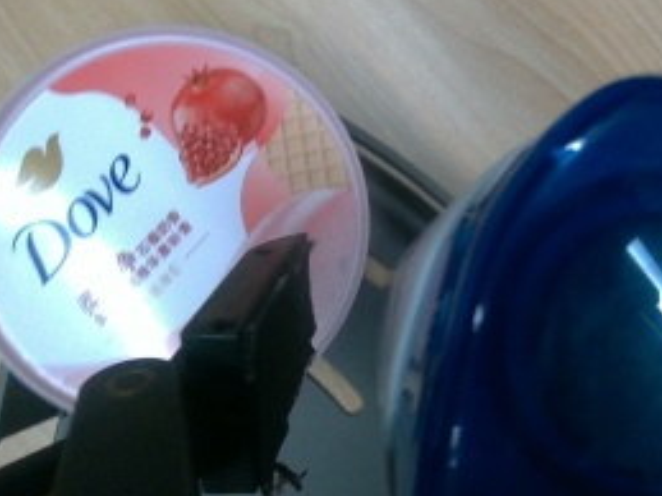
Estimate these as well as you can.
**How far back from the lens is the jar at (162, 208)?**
about 0.138 meters

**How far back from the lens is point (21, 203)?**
about 0.140 meters

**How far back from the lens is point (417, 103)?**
about 0.209 meters

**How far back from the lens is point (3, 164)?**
about 0.141 meters

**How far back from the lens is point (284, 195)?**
about 0.136 meters

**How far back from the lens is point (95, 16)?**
about 0.219 meters

